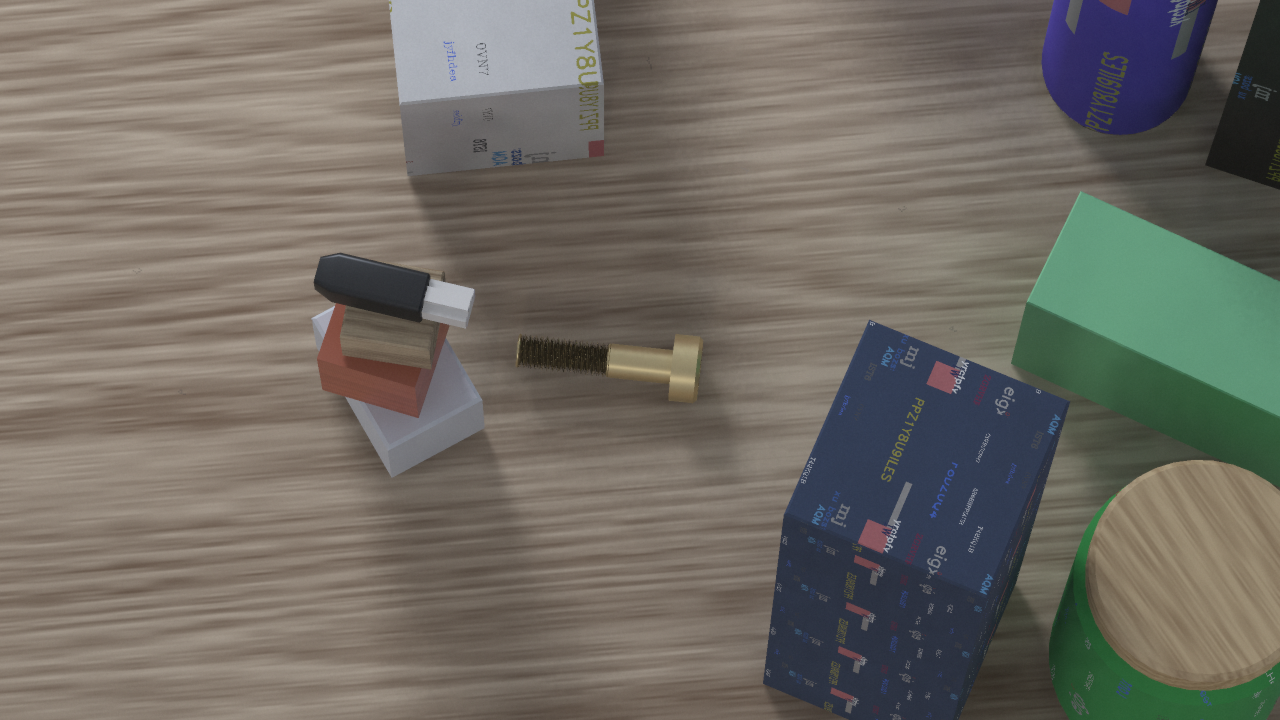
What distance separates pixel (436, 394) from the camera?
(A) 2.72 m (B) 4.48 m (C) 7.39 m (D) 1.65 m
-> (D)
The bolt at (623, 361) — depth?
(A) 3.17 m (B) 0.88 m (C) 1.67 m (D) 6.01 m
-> (C)
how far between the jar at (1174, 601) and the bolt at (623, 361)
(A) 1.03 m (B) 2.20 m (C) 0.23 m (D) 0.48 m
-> (C)
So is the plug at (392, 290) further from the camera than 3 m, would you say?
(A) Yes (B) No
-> (B)
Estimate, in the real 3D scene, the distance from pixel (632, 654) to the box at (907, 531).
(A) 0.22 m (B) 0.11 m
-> (A)
